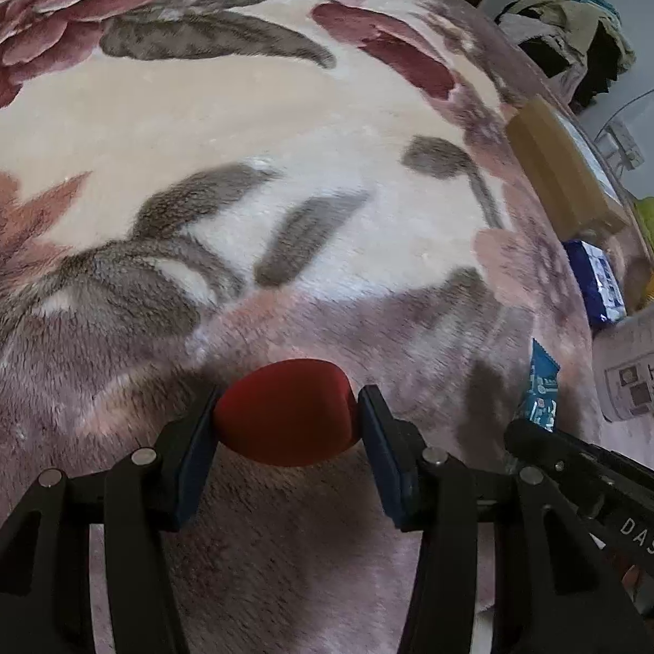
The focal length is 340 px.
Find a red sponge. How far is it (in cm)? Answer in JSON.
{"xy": [290, 413], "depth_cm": 10.5}
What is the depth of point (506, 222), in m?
0.244
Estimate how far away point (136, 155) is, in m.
0.206
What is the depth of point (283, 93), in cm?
24.0
